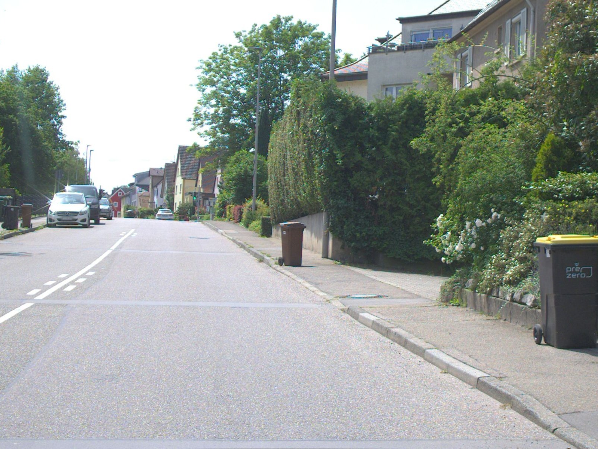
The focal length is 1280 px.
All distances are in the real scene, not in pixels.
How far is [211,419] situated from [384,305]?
9.71m

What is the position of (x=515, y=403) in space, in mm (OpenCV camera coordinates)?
(1602, 1315, 9487)

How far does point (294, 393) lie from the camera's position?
33.7 ft

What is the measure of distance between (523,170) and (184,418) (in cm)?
925

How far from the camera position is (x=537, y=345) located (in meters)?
12.8

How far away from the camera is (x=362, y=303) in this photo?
18941 millimetres

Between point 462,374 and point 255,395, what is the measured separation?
2032 mm

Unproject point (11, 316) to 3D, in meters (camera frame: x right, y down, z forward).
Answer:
(-3.60, 1.15, 16.01)

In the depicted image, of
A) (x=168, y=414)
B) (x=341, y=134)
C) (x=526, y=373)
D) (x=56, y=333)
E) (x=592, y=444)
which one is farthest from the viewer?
(x=341, y=134)

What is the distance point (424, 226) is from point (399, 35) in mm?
35181

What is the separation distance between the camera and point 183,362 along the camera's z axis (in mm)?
12095

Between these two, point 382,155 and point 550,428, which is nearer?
point 550,428

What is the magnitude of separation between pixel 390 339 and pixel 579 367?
11.6 ft

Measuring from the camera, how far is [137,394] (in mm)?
10066

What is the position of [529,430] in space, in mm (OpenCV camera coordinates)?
(1578, 1406, 8817)

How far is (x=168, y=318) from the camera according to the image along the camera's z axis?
53.1ft

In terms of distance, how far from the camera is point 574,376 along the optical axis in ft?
34.8

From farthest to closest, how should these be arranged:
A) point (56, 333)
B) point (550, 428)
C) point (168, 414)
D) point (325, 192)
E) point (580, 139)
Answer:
1. point (325, 192)
2. point (580, 139)
3. point (56, 333)
4. point (168, 414)
5. point (550, 428)

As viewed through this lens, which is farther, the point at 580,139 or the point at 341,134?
the point at 341,134

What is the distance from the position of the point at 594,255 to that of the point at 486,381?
2288 millimetres

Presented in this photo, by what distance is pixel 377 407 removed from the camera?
31.8 ft

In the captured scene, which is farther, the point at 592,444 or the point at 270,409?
the point at 270,409

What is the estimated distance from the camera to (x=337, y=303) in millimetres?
19177
